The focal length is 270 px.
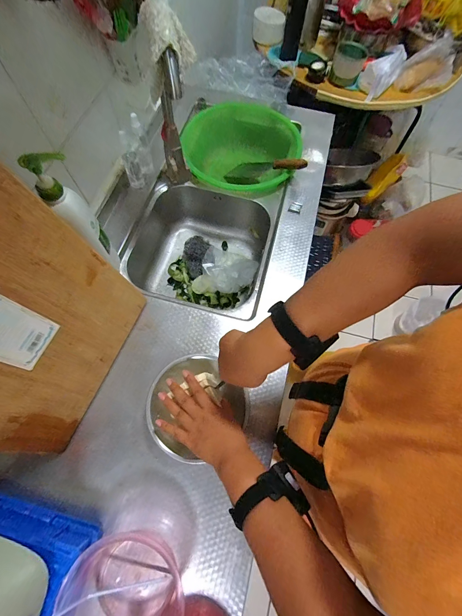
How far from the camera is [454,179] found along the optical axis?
5.405 ft

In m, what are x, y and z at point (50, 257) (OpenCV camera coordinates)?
(-0.274, -0.077, 0.416)

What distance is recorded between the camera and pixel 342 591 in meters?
0.255

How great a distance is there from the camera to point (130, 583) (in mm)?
440

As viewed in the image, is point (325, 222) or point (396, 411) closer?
point (396, 411)

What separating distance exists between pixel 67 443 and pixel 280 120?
1.019m

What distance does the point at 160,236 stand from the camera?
87.5cm

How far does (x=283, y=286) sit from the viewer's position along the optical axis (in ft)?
2.259

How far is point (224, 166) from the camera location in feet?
3.192

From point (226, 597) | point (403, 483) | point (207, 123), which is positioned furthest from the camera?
point (207, 123)

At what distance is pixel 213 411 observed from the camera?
45.2 centimetres

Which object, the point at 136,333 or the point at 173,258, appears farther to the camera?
the point at 173,258

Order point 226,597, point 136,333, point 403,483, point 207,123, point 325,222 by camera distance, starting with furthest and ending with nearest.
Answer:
point 325,222, point 207,123, point 136,333, point 226,597, point 403,483

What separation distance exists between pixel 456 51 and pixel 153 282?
1.218m

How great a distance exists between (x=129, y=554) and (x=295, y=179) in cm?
92.6

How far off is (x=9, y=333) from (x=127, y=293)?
0.217 meters

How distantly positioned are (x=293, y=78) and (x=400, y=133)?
3.378 feet

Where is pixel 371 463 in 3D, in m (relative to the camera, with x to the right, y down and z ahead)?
(0.122, 0.135, 0.238)

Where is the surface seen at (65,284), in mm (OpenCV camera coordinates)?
(-270, -38, 446)

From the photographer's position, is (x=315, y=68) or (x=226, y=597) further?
(x=315, y=68)

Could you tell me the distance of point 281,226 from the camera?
0.746m

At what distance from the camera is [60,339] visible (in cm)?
45.7

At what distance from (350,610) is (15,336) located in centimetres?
49.5
